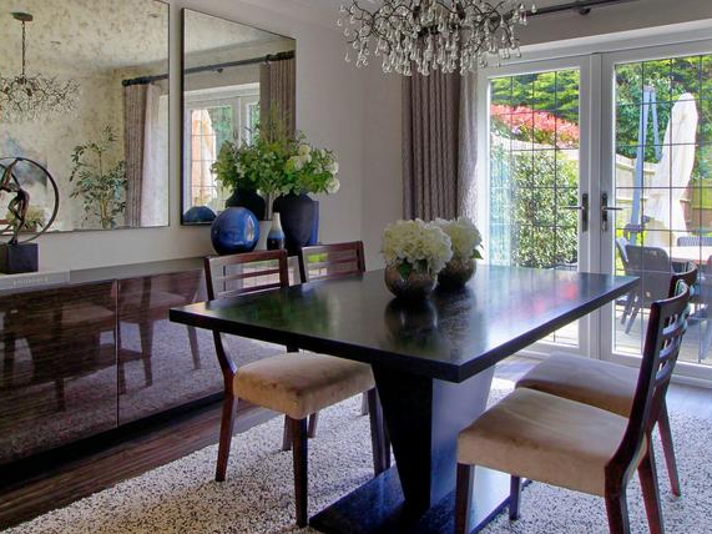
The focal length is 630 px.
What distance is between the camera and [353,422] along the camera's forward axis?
331cm

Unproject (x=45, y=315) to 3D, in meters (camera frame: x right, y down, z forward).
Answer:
(-1.31, 0.20, 2.78)

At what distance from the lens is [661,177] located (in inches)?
151

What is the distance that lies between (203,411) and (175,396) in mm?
261

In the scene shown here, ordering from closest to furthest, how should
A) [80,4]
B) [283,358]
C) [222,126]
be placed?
[283,358]
[80,4]
[222,126]

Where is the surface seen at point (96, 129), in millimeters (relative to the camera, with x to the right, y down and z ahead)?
(-1332, -716, 3289)

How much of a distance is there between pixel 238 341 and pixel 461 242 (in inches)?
66.2

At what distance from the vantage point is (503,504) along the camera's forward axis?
7.81 ft

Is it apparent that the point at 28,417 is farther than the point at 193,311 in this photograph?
Yes

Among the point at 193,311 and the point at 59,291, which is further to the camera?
the point at 59,291

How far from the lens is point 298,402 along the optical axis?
2.31 m

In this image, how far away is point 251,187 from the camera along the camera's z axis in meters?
3.83

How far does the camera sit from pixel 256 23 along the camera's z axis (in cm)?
410

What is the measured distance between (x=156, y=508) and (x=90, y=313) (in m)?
0.95

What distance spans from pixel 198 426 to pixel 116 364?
1.83 feet

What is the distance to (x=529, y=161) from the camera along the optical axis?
14.4 ft

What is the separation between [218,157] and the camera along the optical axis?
385 cm

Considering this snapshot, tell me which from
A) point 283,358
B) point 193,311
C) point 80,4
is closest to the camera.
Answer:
point 193,311

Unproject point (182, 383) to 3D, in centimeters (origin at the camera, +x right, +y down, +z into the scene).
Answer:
(-89, 60, 338)

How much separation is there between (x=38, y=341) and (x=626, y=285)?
2.50m

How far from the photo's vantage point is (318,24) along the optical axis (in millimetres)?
4525

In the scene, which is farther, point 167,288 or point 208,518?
point 167,288

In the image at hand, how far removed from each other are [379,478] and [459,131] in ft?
8.71
